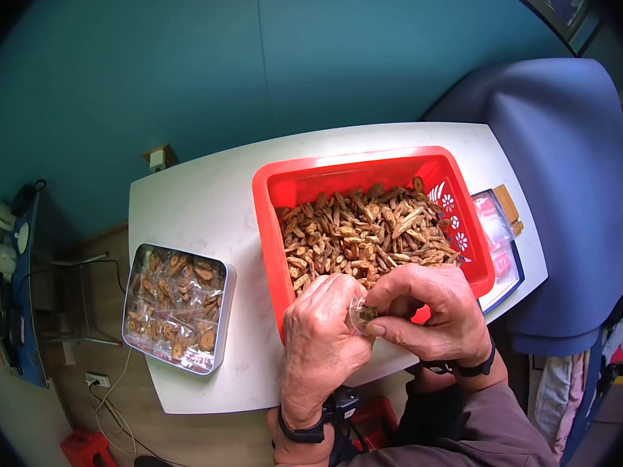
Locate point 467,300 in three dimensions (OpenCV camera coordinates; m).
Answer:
(0.112, 0.048, 0.141)

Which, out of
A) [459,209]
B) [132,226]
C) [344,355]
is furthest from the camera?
[132,226]

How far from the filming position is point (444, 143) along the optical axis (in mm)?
484

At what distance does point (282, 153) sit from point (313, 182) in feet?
0.542

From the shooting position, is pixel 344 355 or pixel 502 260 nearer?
pixel 344 355

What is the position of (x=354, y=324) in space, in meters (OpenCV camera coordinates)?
(0.036, 0.077, 0.191)

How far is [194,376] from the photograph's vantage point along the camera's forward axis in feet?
1.074

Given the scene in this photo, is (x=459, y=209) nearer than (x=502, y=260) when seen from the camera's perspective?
Yes

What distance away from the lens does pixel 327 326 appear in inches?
6.81

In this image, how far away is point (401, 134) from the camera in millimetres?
481

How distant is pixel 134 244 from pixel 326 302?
1.367 ft

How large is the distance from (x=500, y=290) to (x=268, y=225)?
49.6 centimetres

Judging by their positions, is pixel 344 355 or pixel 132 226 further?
pixel 132 226

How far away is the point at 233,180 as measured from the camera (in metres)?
0.430

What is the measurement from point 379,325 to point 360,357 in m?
0.034

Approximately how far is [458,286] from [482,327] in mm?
60

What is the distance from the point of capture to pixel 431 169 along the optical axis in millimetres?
352

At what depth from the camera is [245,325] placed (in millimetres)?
362

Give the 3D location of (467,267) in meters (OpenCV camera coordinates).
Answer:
(0.238, 0.051, 0.306)

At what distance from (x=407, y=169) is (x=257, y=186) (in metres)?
0.218

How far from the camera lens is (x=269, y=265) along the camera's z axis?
0.256 m

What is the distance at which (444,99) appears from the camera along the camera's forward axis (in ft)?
1.911

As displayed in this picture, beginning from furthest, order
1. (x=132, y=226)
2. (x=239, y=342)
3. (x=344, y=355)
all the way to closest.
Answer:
(x=132, y=226)
(x=239, y=342)
(x=344, y=355)
